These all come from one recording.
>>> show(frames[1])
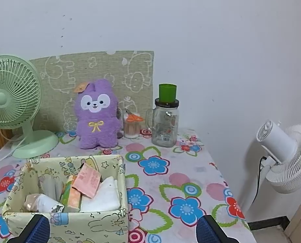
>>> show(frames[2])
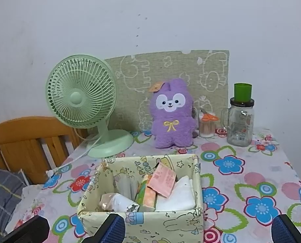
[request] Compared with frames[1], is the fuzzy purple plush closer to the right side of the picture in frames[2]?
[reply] yes
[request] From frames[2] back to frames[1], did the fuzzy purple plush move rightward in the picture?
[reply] no
